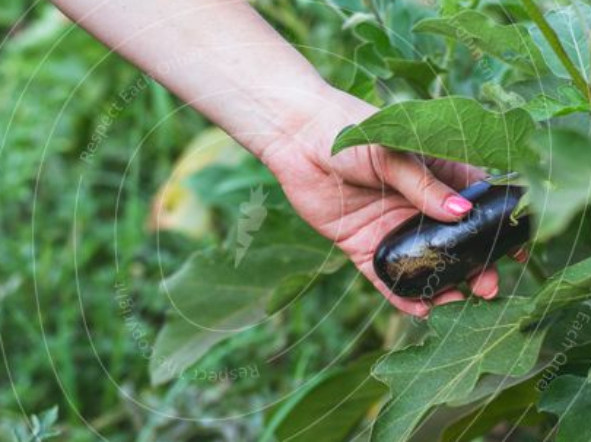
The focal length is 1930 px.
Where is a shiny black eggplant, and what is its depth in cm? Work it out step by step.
Position in the image: (453, 244)
Edges: (381, 279), (524, 191)
Apparent size = sqrt((524 - 381)**2 + (279 - 191)**2) = 168 px
Actual size ~ 8.7 cm
Distance from the camera = focal length * actual size / apparent size = 1930 * 8.7 / 168 = 99.9 cm
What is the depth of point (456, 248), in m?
0.99
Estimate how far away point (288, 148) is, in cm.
105.9
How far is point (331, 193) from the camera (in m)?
1.07
